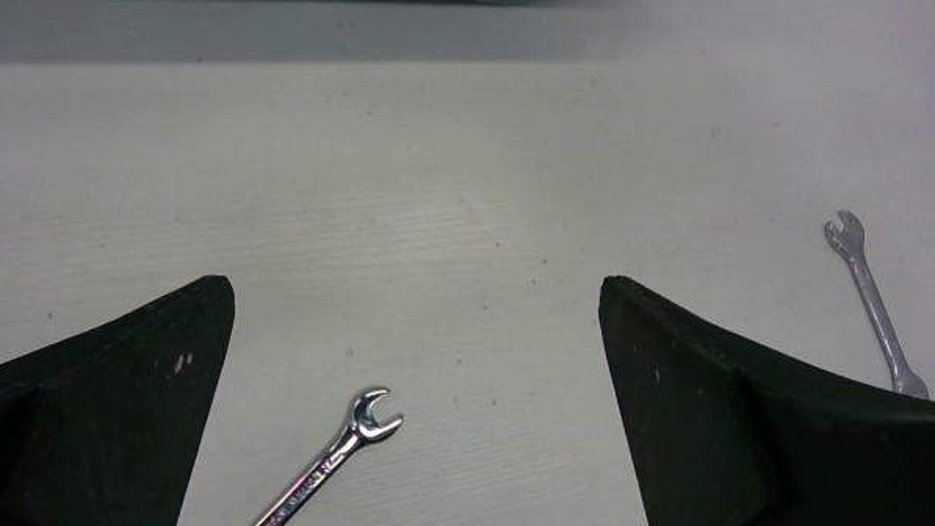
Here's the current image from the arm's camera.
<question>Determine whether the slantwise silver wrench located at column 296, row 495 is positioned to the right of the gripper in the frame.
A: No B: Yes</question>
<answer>A</answer>
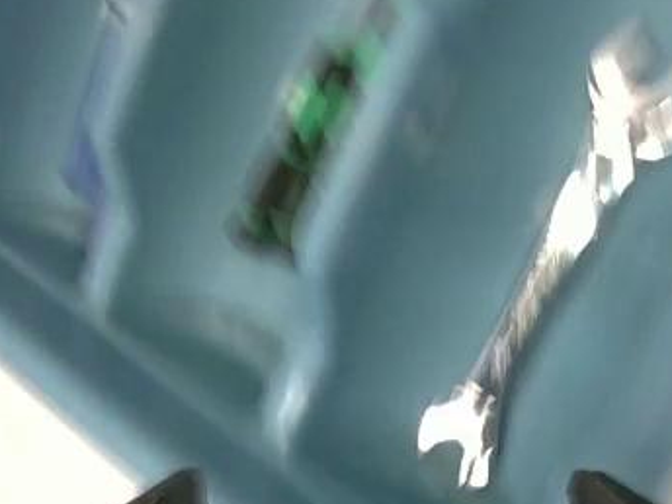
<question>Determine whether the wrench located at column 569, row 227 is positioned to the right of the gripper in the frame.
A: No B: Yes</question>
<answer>B</answer>
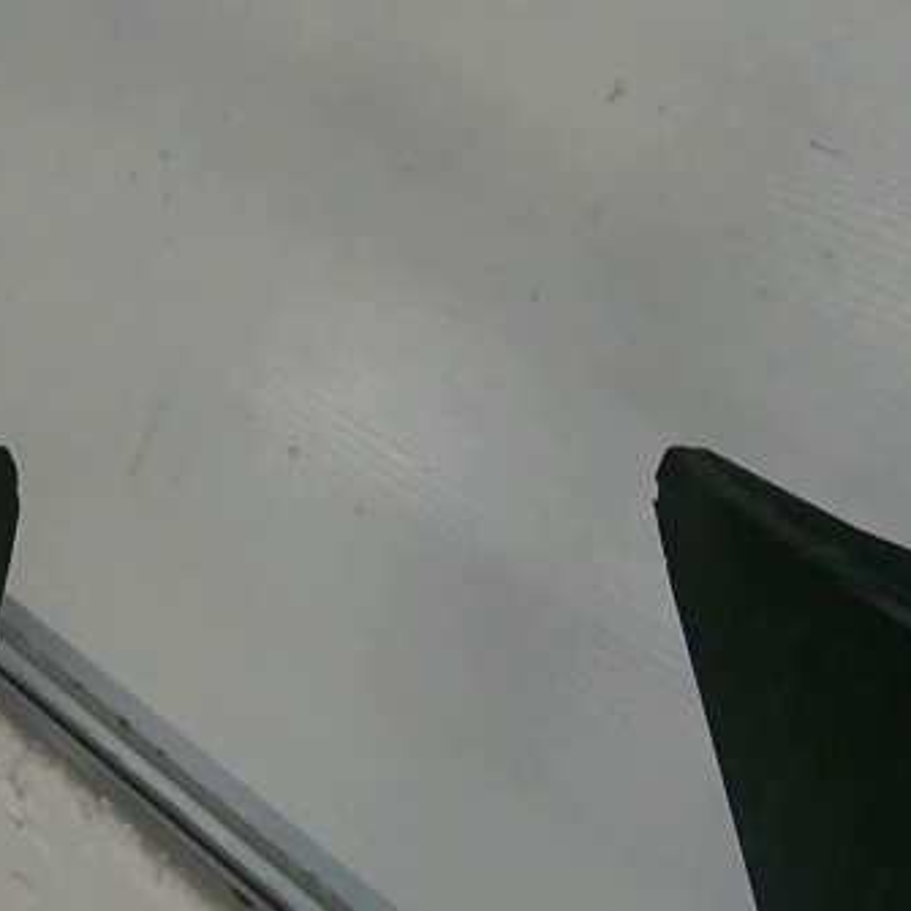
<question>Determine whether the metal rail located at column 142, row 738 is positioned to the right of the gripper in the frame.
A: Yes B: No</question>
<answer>B</answer>
